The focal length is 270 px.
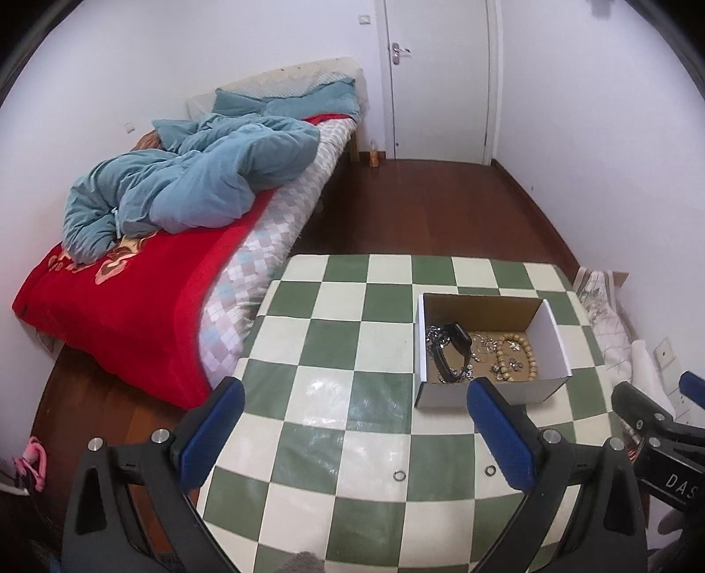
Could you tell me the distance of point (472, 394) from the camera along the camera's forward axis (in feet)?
0.356

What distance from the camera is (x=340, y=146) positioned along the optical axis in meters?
1.190

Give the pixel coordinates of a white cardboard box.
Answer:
(507, 395)

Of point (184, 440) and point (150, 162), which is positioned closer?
point (184, 440)

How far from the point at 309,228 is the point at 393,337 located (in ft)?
3.853

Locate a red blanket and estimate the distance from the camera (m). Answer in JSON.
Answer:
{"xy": [124, 300], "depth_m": 0.409}

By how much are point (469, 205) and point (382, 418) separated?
1.558 m

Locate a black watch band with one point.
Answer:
(454, 348)

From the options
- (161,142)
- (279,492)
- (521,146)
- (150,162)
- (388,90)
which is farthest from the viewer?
(388,90)

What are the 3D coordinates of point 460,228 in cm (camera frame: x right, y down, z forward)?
(56.7, -38.0, 132.9)

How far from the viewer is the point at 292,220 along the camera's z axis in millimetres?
646

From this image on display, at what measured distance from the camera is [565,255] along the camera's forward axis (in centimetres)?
106.4

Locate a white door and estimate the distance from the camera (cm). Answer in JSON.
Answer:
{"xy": [436, 79], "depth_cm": 151.2}

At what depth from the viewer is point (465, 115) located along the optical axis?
66.86 inches

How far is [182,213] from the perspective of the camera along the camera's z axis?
0.482m

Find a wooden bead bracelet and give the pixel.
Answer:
[529, 356]

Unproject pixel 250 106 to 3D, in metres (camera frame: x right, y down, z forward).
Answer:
(-0.851, -1.590, 1.681)

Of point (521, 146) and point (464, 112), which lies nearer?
point (521, 146)

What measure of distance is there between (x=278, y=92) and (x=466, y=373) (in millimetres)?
2321

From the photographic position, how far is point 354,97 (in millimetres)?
1564

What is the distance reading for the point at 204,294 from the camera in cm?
40.8

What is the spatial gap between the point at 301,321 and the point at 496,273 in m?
0.349
